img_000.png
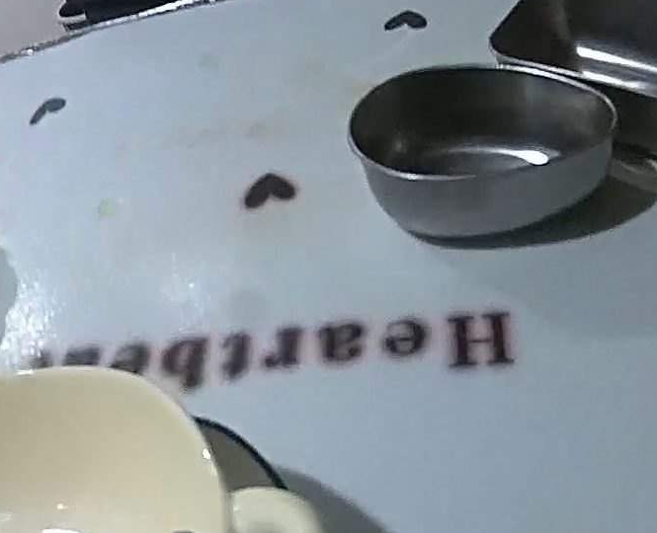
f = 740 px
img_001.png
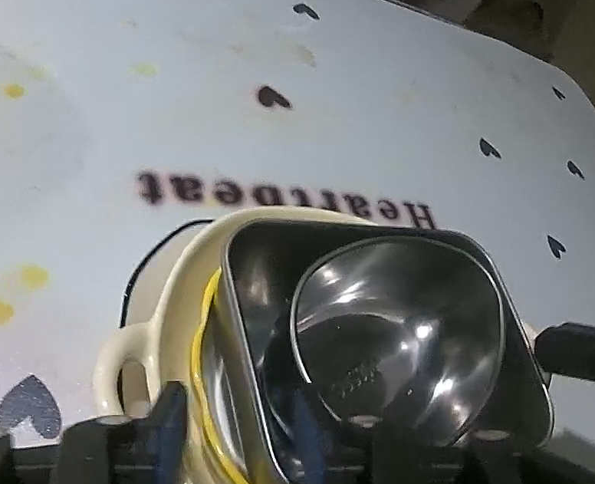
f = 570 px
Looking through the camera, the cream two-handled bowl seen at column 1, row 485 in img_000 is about 20.2cm away.
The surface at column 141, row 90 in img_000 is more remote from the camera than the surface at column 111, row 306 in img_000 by 13.7cm.
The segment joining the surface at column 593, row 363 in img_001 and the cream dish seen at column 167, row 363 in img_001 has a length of 19.5cm.
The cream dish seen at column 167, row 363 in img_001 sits 19.1cm from the camera.
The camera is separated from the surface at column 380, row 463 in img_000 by 26.0cm.
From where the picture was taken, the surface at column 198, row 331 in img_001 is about 20.3cm away.
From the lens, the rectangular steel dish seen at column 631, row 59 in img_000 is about 38.6cm away.
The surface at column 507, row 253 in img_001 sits 44.7cm from the camera.
